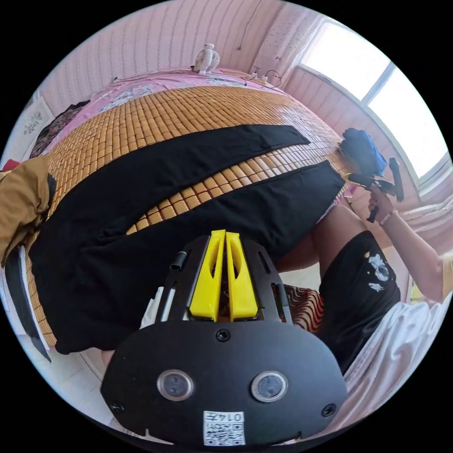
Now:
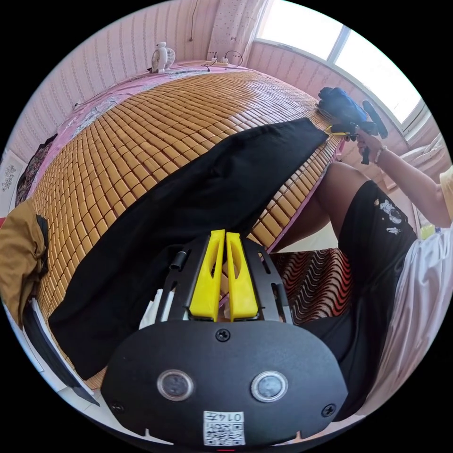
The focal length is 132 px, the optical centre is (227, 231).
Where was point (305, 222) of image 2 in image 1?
[295, 256]
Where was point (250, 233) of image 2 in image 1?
hidden
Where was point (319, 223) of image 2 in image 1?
[308, 261]
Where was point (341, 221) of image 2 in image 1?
[328, 263]
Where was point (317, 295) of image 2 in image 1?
hidden
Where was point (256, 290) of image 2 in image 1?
on the gripper
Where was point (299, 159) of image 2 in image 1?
[302, 195]
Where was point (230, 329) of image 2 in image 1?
on the gripper
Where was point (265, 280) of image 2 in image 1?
on the gripper
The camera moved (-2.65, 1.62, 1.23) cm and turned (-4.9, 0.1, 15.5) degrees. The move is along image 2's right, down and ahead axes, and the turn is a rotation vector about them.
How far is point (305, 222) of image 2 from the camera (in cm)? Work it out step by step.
In image 1: (295, 256)
Lens distortion: too large to triangulate
Depth: about 46.0 cm
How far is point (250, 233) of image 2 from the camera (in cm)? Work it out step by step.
In image 1: hidden, so can't triangulate
Depth: about 21.0 cm
